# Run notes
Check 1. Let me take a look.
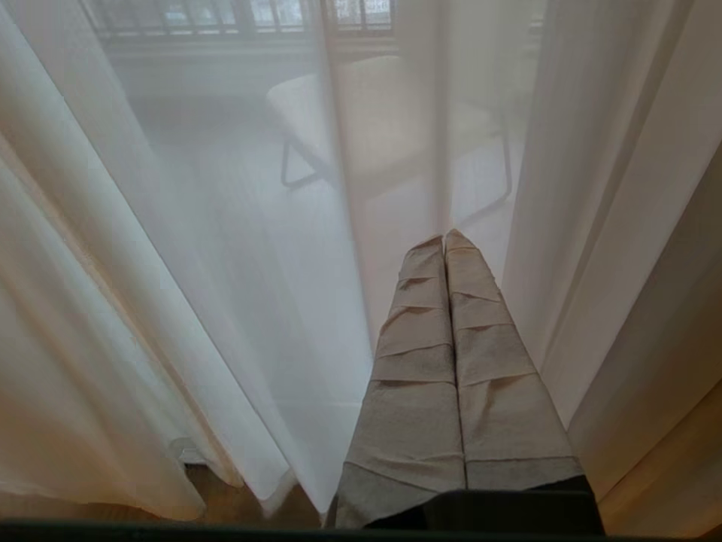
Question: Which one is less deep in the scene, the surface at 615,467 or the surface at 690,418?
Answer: the surface at 690,418

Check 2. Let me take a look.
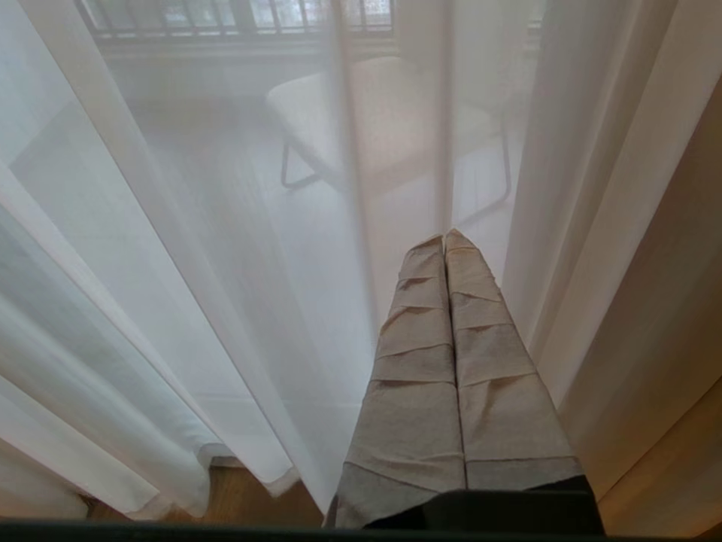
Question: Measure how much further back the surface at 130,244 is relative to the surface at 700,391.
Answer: 5.6 in

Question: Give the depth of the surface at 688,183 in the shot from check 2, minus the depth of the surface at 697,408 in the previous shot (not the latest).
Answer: -3.9 in

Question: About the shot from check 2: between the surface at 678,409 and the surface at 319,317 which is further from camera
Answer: the surface at 319,317

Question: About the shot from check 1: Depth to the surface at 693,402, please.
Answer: 18.6 in

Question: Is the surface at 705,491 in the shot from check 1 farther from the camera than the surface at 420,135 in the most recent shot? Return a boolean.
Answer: true

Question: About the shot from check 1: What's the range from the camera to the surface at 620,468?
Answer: 24.6 in

